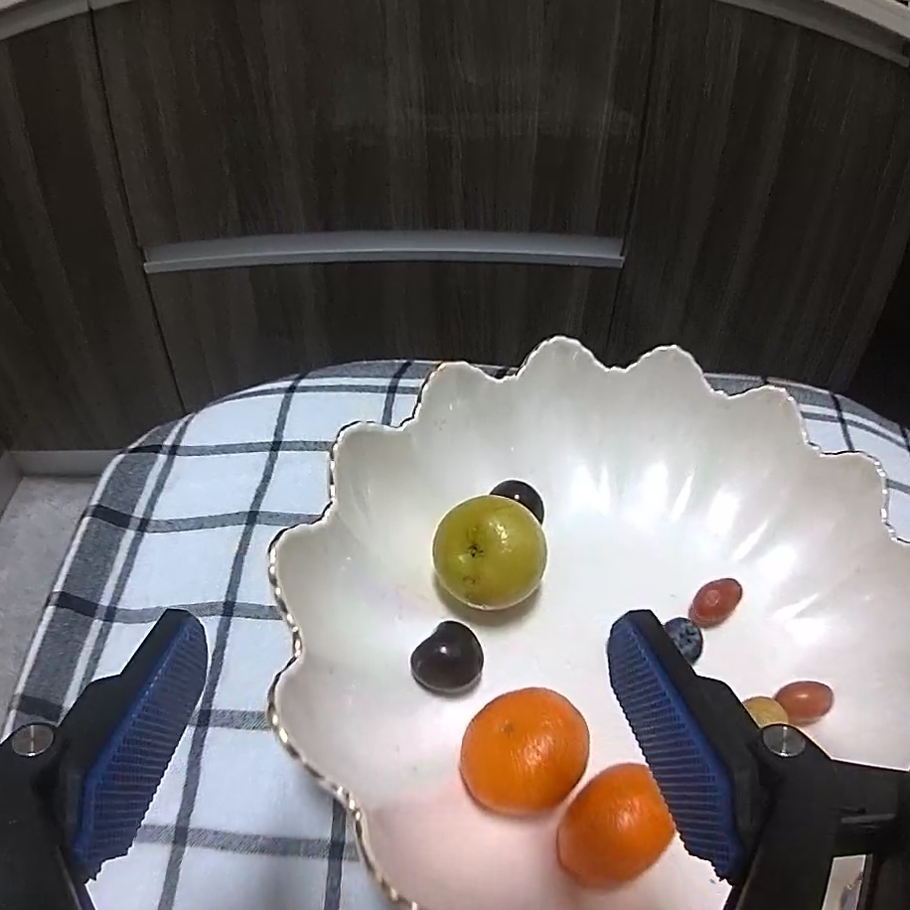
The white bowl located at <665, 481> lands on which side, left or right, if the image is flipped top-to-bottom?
Right

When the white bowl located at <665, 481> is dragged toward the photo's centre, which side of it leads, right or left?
Left

